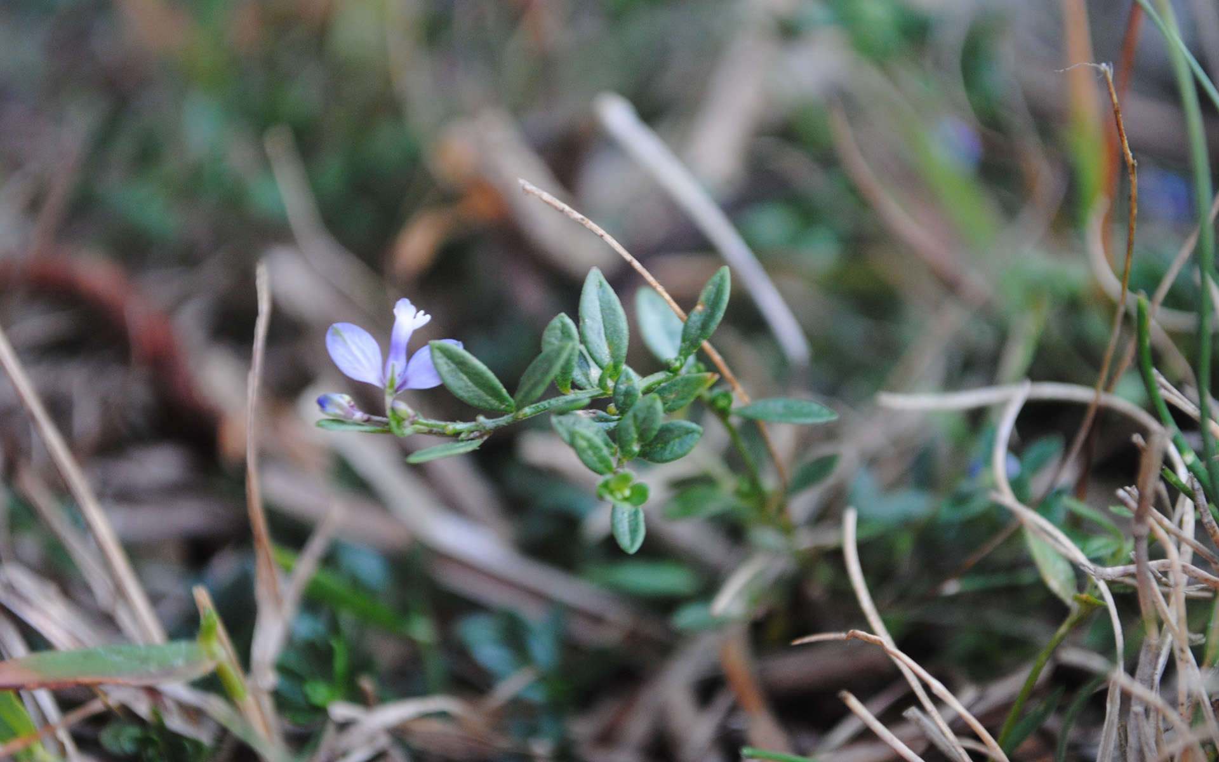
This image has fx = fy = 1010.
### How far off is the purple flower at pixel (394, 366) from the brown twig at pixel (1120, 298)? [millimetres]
68mm

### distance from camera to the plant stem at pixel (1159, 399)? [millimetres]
91mm

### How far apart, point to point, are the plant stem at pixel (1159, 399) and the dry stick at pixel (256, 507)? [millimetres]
85mm

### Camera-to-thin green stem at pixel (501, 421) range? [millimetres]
79mm

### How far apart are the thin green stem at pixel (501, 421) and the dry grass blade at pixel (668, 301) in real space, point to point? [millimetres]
23mm

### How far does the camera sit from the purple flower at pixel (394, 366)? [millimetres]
83mm

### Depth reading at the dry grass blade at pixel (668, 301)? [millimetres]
94mm

